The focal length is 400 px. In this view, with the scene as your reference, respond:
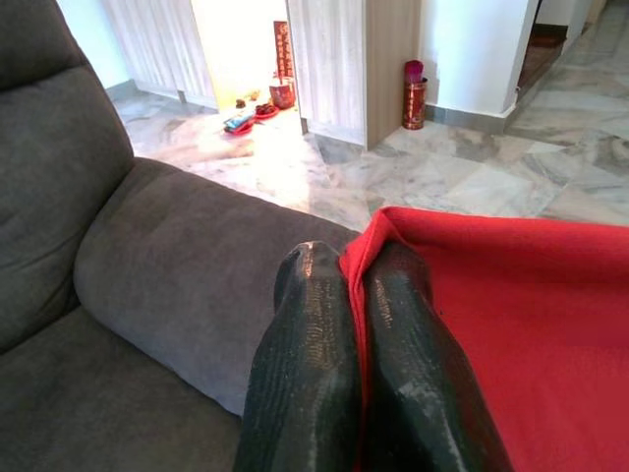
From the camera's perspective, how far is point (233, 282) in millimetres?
484

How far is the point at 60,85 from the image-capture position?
0.618 metres

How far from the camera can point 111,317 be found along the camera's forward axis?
564 millimetres

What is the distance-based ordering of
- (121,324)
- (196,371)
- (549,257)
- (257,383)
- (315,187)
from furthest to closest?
(315,187) → (121,324) → (196,371) → (549,257) → (257,383)

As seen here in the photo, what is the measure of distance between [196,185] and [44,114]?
240 millimetres

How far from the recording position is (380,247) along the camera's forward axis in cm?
8.0

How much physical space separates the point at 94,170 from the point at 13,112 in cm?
12.8

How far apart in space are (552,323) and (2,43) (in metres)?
0.726

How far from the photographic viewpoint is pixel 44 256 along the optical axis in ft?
1.933

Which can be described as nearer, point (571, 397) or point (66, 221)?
point (571, 397)

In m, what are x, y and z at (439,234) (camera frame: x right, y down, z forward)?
(0.027, -0.001, 0.086)

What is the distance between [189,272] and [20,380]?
10.50 inches

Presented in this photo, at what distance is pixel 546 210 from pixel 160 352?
134.4 cm

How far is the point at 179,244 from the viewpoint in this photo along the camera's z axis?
547 millimetres

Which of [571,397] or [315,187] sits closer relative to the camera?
[571,397]

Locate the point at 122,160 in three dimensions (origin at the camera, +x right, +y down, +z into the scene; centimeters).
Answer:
(-34.1, -13.5, 69.4)

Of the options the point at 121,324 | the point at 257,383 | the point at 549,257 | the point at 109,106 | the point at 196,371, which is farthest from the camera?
the point at 109,106

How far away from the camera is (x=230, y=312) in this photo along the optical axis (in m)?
0.467

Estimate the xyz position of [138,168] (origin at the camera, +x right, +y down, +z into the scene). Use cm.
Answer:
(-32.3, -12.6, 71.8)

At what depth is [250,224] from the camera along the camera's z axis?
0.546 metres

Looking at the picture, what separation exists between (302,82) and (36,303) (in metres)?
1.473

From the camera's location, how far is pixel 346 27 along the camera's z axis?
1507 millimetres

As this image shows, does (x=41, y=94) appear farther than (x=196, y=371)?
Yes
